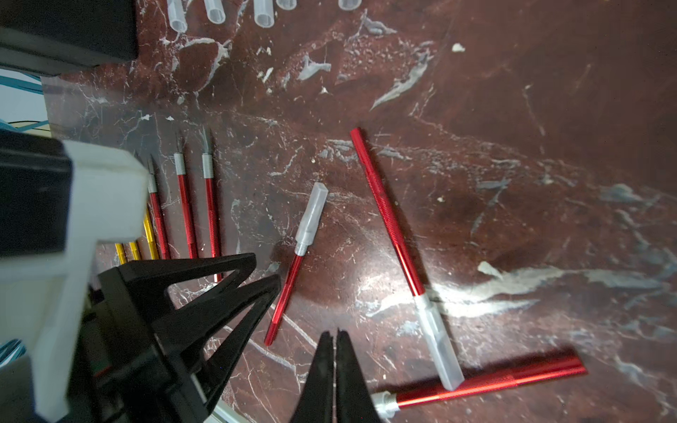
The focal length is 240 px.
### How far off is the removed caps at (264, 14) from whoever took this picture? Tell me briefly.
6.1in.

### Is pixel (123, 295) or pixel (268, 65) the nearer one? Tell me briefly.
Pixel (123, 295) is closest.

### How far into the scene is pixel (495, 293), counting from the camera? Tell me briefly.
I'd say 4.7in.

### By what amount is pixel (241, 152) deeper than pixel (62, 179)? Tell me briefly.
Roughly 5.0in farther from the camera.

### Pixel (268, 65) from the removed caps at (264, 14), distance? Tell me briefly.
About 1.1in.

